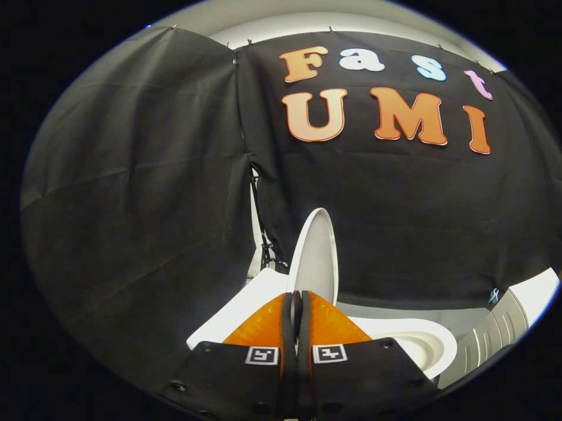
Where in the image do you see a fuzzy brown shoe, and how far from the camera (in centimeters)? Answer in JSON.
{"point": null, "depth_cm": null}

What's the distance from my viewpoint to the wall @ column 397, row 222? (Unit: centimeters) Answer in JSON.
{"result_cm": 84.6}

